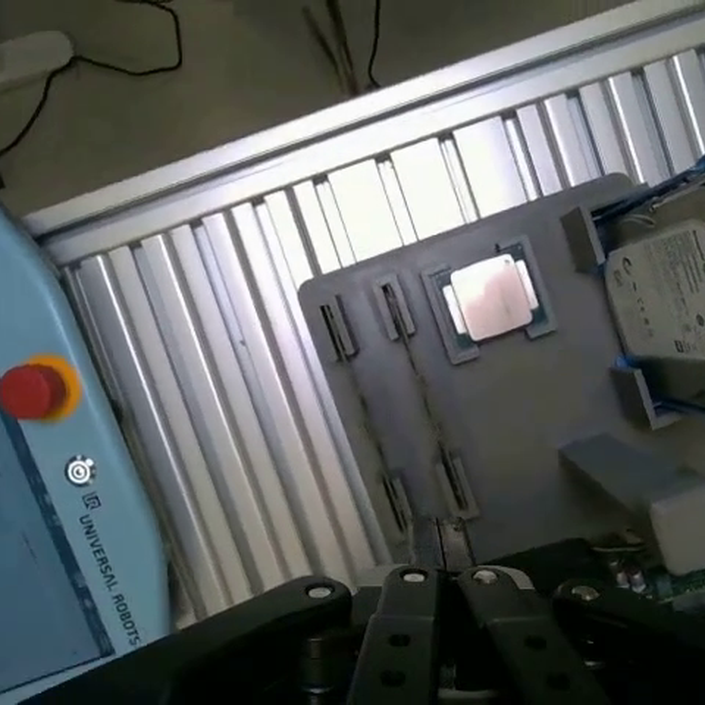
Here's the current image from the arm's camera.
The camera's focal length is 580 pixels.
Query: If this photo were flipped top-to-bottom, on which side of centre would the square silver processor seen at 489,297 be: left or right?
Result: Right.
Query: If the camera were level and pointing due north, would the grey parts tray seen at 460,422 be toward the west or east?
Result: East.
